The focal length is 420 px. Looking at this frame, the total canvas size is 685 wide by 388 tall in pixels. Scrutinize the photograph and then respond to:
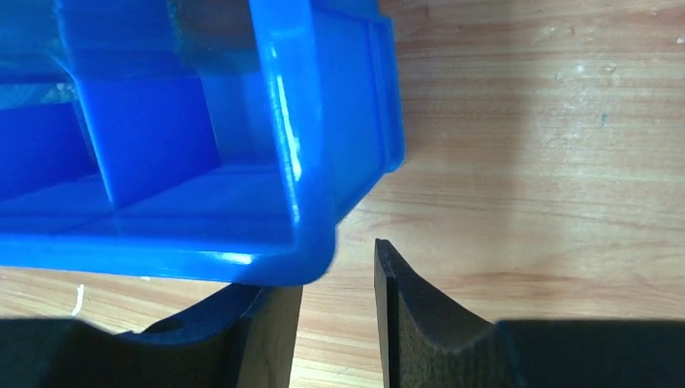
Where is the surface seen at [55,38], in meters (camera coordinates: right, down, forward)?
(-0.084, -0.045, 0.122)

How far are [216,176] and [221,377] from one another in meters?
0.118

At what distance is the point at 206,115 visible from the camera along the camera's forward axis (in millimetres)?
184

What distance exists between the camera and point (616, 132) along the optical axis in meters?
0.134

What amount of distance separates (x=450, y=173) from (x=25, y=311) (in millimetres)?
324

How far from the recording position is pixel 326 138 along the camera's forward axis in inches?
3.36

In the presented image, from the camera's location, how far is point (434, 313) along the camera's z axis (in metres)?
0.080

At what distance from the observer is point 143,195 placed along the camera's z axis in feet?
0.492

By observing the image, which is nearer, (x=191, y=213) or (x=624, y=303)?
(x=191, y=213)

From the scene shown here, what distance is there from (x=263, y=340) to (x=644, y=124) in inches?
5.23

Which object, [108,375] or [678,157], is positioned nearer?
[108,375]

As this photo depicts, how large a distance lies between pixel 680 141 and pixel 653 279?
0.050 meters

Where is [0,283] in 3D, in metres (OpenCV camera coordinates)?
(-0.249, 0.065, 0.307)

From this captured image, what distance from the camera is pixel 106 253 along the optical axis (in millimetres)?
110

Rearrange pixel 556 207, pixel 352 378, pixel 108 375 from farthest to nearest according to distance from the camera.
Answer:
pixel 352 378 → pixel 556 207 → pixel 108 375

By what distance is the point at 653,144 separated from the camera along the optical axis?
131 millimetres

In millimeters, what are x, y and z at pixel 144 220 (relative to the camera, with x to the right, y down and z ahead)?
(-57, 8, 121)

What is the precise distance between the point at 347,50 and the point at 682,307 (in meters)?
0.146

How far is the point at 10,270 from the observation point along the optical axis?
0.973 feet

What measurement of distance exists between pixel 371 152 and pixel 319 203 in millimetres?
49

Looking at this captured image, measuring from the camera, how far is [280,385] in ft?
0.355

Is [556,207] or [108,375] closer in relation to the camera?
[108,375]

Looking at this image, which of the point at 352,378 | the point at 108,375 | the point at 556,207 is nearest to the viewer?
the point at 108,375
